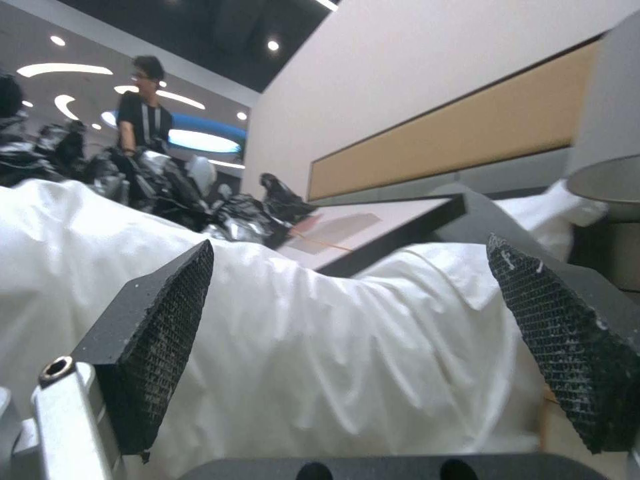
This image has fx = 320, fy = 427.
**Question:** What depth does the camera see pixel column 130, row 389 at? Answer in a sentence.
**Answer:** The distance between the lens and pixel column 130, row 389 is 7.0 centimetres.

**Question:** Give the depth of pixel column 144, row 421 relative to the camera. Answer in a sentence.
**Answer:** The scene depth at pixel column 144, row 421 is 7.7 centimetres.

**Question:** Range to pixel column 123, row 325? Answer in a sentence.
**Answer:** The camera is separated from pixel column 123, row 325 by 7.7 centimetres.

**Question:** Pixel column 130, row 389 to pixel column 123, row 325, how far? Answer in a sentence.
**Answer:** Measured point to point, pixel column 130, row 389 and pixel column 123, row 325 are 1.3 centimetres apart.

